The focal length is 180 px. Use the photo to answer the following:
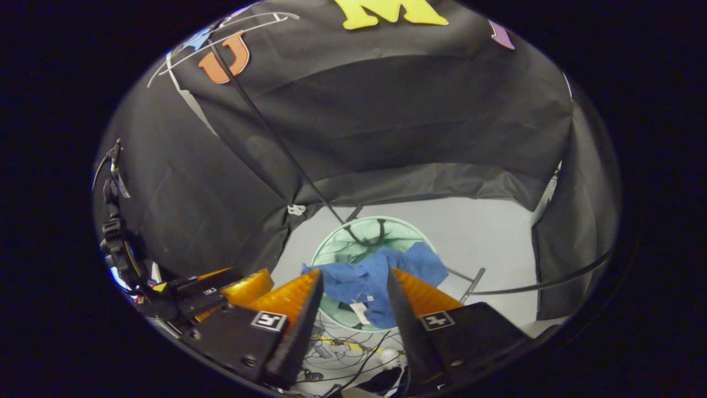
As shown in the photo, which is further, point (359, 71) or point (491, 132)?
point (491, 132)

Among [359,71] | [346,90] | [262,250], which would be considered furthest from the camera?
[262,250]

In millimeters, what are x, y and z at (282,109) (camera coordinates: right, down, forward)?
(-279, -407, 552)

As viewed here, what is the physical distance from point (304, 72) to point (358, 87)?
0.20m

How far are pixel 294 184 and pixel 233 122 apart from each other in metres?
0.55

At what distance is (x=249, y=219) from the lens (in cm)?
100.6

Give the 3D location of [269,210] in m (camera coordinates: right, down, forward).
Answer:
(-0.562, 0.053, 1.066)

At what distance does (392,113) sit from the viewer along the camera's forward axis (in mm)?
565

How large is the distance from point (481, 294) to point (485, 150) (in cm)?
70.1

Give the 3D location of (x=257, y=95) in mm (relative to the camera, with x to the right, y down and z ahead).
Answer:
(-372, -463, 477)

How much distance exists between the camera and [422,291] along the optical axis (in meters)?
0.10

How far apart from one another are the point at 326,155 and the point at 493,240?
884 mm

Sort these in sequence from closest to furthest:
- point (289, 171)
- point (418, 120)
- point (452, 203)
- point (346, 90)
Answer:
point (346, 90) → point (418, 120) → point (452, 203) → point (289, 171)

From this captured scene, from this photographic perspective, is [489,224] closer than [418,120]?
No

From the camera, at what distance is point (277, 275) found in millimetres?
1080

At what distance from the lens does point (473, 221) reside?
2.313ft

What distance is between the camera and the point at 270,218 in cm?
110.5

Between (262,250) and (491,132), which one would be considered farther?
(262,250)

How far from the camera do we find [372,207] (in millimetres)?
1050

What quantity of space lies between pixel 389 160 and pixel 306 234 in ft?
2.37

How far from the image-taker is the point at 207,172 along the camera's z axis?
0.66 m

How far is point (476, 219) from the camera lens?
702 mm

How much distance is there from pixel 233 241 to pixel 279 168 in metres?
0.71
